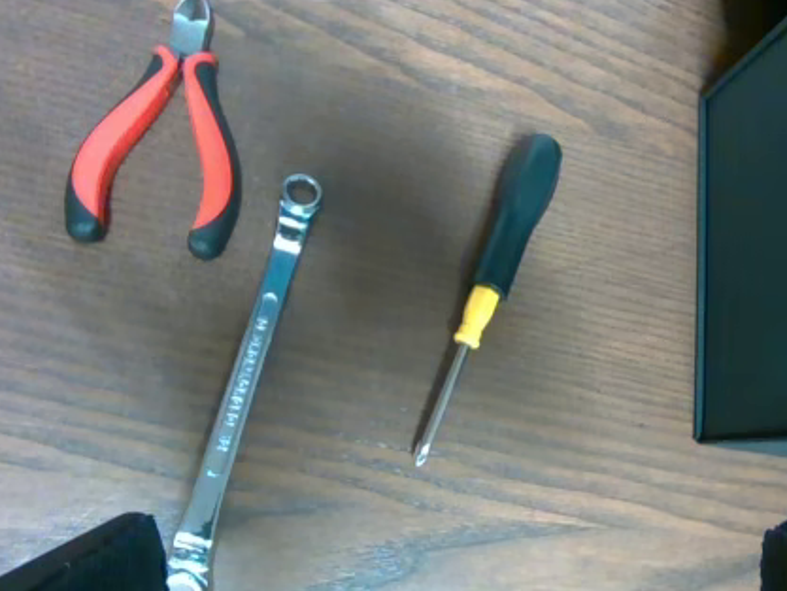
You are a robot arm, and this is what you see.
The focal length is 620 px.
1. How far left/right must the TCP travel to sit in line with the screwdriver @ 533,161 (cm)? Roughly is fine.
right: 3 cm
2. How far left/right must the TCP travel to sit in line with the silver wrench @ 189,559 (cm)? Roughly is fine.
left: 9 cm
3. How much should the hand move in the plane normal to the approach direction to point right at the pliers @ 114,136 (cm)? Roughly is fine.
left: 13 cm, up: 4 cm
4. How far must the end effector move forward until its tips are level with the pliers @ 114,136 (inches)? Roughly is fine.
6 in
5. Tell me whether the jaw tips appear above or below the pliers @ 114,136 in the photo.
below
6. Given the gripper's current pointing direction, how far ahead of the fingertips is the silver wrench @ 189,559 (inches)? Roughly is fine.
3 in
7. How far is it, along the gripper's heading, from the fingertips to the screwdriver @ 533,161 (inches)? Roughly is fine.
8 in
